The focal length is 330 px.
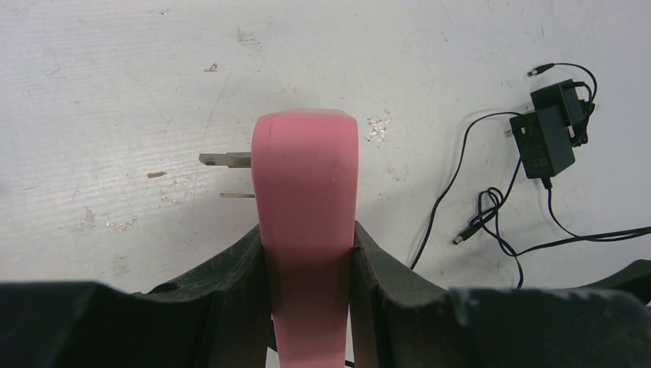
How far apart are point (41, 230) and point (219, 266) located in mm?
203

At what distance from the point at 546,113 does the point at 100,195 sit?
420mm

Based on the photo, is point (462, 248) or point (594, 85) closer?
point (462, 248)

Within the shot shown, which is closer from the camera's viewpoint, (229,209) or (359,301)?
(359,301)

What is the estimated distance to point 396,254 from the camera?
314 millimetres

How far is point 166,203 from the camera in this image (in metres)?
0.244

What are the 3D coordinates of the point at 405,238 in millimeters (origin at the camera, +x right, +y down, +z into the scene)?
(79, 48, 318)

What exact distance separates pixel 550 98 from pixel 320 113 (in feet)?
1.243

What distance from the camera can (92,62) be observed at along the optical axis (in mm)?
230

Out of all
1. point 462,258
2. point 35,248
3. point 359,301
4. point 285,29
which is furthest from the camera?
point 462,258

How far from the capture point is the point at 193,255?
0.250 m

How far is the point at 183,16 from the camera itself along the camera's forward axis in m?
0.253

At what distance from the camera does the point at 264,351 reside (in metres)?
0.117

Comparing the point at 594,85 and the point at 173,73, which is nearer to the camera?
the point at 173,73

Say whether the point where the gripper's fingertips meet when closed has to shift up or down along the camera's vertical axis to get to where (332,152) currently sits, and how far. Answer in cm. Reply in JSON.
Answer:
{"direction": "up", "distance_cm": 2.6}

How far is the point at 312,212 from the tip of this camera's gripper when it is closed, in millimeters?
52

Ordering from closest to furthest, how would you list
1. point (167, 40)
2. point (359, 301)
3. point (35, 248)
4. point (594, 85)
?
point (359, 301), point (35, 248), point (167, 40), point (594, 85)

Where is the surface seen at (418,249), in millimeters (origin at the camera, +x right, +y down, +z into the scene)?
(93, 60, 323)

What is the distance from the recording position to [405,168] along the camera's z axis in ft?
1.051

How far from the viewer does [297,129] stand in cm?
9.1

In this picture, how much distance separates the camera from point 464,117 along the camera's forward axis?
1.143 ft

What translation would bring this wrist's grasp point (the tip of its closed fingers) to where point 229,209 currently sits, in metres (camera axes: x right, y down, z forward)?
(-0.069, 0.000, 0.111)

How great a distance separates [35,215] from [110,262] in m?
0.054

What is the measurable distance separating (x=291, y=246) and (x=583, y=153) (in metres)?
0.467

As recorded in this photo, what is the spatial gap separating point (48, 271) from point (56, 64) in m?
0.139

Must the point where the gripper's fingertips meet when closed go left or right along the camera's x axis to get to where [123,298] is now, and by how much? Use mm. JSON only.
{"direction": "left", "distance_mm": 19}

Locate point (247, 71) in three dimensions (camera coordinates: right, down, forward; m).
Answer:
(-0.062, -0.095, 0.269)
